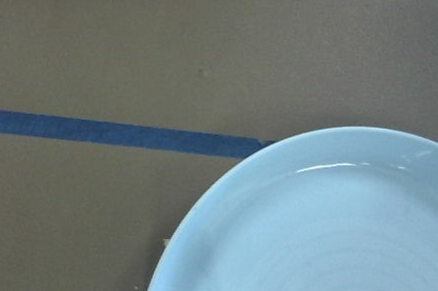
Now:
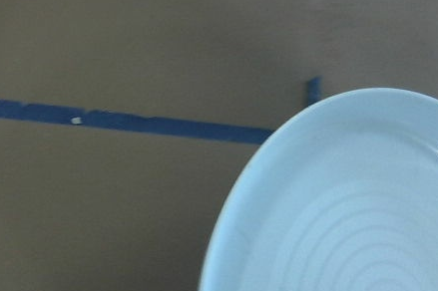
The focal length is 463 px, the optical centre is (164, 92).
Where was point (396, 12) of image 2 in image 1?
out of view
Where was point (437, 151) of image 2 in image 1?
out of view
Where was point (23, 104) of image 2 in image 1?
[258, 141]
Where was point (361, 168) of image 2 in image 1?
out of view
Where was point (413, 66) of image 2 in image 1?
out of view
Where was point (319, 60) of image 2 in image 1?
out of view
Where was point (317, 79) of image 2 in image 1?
out of view
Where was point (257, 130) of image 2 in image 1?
out of view
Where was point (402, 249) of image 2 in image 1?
out of view
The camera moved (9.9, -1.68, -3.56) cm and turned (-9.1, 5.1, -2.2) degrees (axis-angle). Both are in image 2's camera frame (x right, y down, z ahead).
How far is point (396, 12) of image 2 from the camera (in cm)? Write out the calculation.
In image 1: out of view, so can't triangulate
Depth ≈ 31.1 cm
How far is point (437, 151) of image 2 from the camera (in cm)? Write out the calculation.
In image 1: out of view, so can't triangulate
Depth ≈ 21.0 cm
